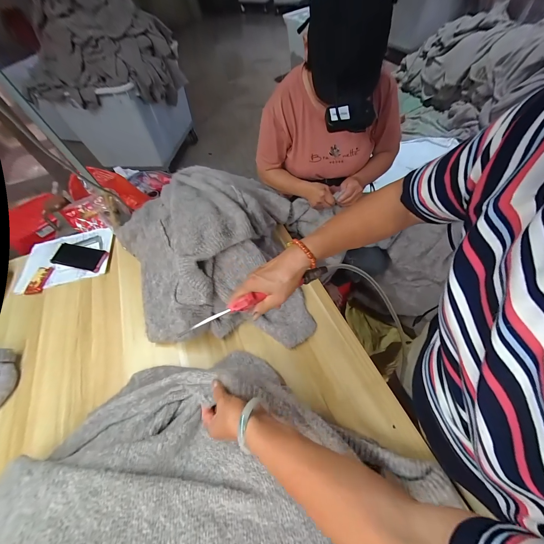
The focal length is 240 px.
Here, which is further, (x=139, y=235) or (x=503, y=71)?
(x=503, y=71)

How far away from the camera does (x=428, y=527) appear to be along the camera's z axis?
0.21 m

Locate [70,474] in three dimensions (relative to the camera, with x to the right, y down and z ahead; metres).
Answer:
(-0.303, 0.304, 0.366)

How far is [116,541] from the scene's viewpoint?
1.069ft

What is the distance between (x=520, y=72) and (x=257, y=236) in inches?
99.23

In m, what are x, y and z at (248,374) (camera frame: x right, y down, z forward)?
(-0.047, 0.203, 0.483)

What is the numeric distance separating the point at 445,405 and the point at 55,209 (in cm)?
145.1

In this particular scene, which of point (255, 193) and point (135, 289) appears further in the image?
point (255, 193)

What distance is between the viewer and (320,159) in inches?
29.88

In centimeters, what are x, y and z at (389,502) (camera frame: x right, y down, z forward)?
(11.2, 22.0, 23.2)

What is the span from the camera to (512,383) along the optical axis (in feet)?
0.62

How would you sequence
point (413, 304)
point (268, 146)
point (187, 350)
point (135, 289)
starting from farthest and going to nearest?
point (413, 304)
point (268, 146)
point (135, 289)
point (187, 350)

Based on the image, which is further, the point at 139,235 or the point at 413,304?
the point at 413,304

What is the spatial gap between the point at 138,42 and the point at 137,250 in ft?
4.80

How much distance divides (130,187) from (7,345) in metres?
0.67

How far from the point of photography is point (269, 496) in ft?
1.16

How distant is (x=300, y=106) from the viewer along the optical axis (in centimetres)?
66.8

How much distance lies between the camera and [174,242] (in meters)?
0.56

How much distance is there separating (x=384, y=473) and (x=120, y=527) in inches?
16.51

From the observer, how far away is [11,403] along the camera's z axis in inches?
22.37

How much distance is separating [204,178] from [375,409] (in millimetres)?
702

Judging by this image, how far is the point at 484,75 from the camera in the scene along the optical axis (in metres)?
1.92

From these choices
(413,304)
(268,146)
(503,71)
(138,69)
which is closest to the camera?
(268,146)
